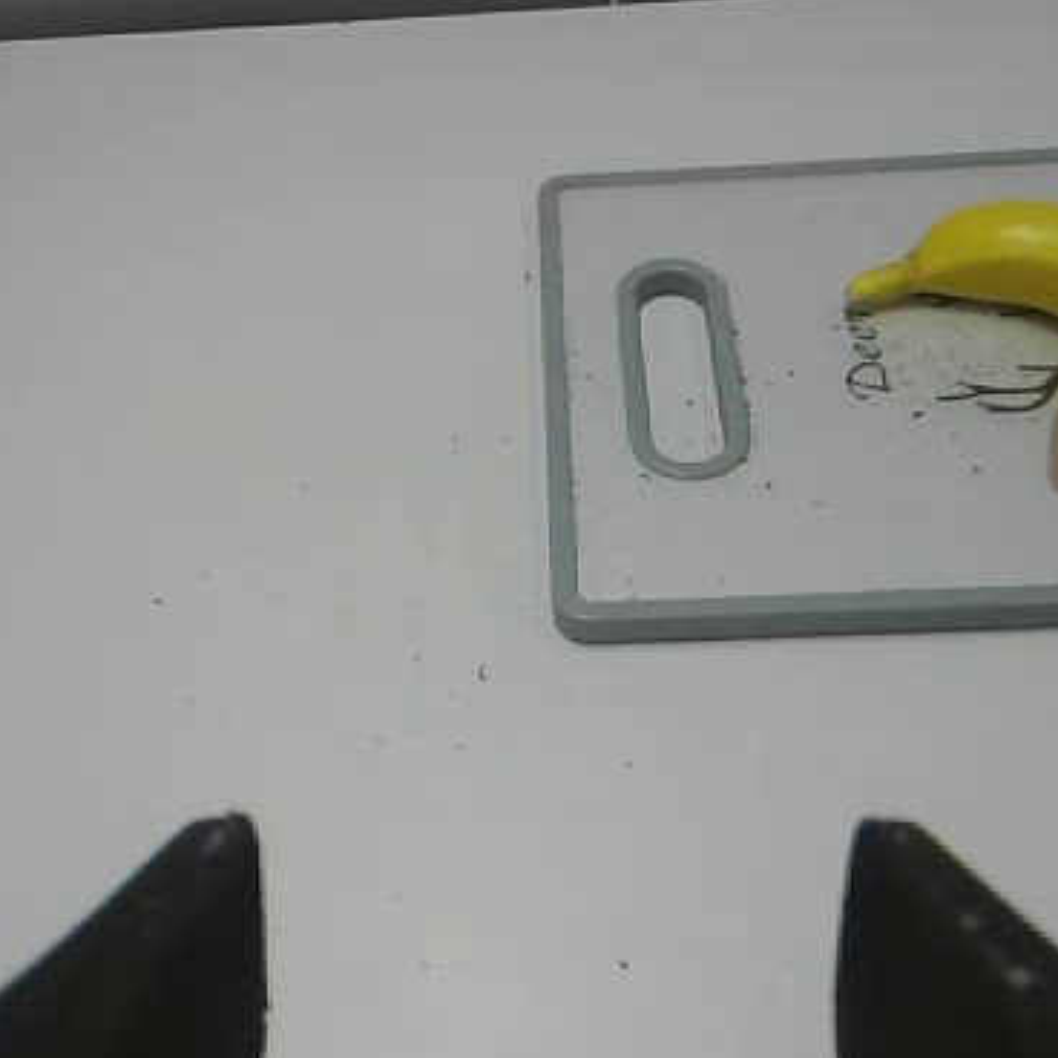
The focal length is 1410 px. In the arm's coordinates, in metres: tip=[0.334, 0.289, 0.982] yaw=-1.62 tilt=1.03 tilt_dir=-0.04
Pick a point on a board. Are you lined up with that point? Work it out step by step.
Board: at (748, 579)
Where the gripper would land if lowered vertically: below the picture
Gap right in the picture: about 0.061 m
Gap up in the picture: about 0.210 m
Picture right, in the arm's axes = (cos(yaw), sin(yaw)) = (cos(-1.62), sin(-1.62)) = (-0.049, -0.999)
Picture up, in the arm's axes = (-sin(yaw), cos(yaw)) = (0.999, -0.049)
Move = gap right * picture right + gap up * picture up = 0.061 * (-0.049, -0.999) + 0.210 * (0.999, -0.049) = (0.207, -0.071) m
New position = tip + move = (0.334, 0.289) + (0.207, -0.071) = (0.541, 0.218) m
Distance to move = sqrt(0.207^2 + (-0.071)^2) = 0.219 m
Lined up (within 0.02 m)? 0.219 >= 0.02, so no
